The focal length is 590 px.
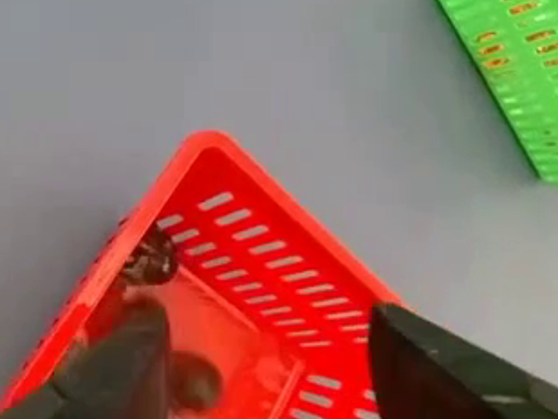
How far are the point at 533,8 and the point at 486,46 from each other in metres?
0.030

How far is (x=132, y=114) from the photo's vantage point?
194mm

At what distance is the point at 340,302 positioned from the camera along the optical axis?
18.1 centimetres

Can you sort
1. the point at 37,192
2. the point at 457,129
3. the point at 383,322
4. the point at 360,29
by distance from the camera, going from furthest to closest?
1. the point at 457,129
2. the point at 360,29
3. the point at 37,192
4. the point at 383,322

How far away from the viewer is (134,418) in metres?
0.074

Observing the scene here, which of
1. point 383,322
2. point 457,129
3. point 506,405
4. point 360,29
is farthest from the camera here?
point 457,129

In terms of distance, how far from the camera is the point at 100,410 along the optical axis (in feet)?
0.208

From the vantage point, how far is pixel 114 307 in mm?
178

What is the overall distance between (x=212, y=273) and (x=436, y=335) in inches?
4.40

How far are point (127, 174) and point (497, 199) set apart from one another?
0.652 feet

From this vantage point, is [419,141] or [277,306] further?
[419,141]

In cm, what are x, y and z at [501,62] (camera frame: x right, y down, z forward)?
(10.3, -6.9, 29.5)

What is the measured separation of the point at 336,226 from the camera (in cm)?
24.5

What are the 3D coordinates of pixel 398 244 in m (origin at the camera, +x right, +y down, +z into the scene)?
(0.051, 0.016, 0.264)

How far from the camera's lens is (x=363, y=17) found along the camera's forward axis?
265 millimetres

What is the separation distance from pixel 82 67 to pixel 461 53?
0.640ft

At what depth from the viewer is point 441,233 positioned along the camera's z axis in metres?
0.282

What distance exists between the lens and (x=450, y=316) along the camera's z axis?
280mm

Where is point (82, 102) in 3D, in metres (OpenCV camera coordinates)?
(-0.063, -0.034, 0.183)

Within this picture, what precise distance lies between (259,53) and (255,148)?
0.037 meters

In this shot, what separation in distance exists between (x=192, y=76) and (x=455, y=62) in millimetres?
149

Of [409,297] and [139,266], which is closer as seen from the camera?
[139,266]

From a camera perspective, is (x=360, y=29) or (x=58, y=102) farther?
(x=360, y=29)
